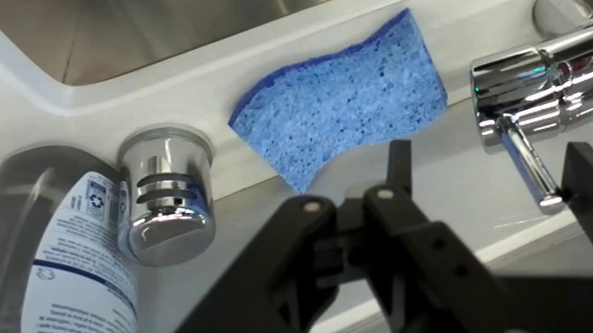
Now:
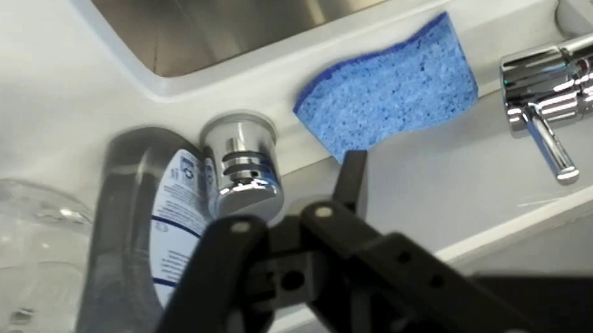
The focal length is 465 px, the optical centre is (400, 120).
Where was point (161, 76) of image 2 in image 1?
[68, 85]
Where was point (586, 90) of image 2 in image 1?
[569, 98]
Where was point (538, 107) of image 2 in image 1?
[514, 117]
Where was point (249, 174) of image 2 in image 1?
[171, 201]
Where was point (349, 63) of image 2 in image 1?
[295, 68]
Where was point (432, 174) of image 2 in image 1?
hidden
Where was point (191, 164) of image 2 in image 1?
[102, 190]
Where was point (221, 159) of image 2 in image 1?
[137, 183]
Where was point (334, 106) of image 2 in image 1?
[277, 118]
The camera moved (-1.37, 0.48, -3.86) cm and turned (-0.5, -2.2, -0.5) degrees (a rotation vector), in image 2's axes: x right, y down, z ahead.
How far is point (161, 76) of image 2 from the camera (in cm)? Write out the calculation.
Match in image 1: (68, 85)
Lens distortion: small
Corrected for the turn = (68, 85) rotated by (0.5, 2.2, 0.5) degrees = (94, 79)
Disparity in x = 94 - 161 = -67 px
Pixels from centre = 94 - 400 = -306 px
Depth = (focal length * move right - pixels from centre * move ahead) / disparity = (465 * (-1.37) - (-306) * (-3.86)) / (-67) = (-637.05 - 1181.16) / (-67) = -1818.21 / (-67) = 27.1 cm
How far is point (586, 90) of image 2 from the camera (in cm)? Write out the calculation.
Match in image 1: (569, 98)
Lens distortion: small
Corrected for the turn = (569, 98) rotated by (0.5, 2.2, 0.5) degrees = (590, 95)
Disparity in y = 95 - 90 = 5 px, too small to triangulate
Depth by eye ~ 25.4 cm
